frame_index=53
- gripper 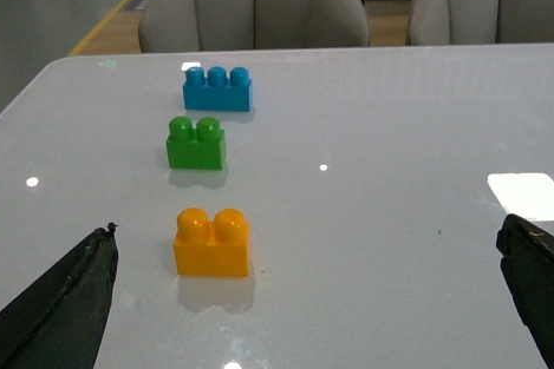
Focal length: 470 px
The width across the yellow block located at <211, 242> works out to 6.5 cm.
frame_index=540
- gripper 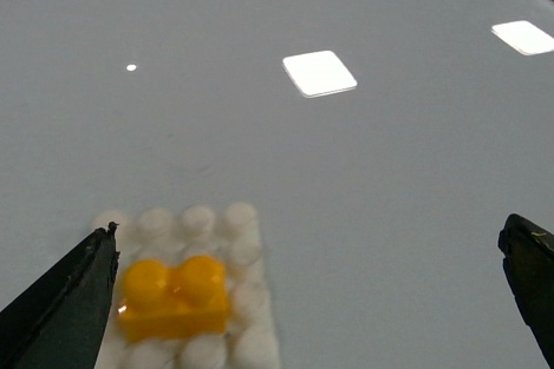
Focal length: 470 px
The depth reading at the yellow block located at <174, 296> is 25.5 cm.
